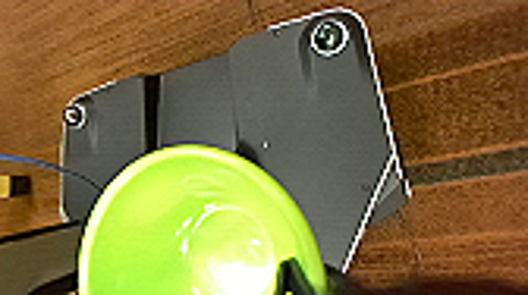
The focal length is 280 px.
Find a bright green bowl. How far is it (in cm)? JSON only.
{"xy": [199, 230], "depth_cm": 17.1}
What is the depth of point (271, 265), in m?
0.151
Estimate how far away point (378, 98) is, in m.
0.400
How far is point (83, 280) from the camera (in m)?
0.129
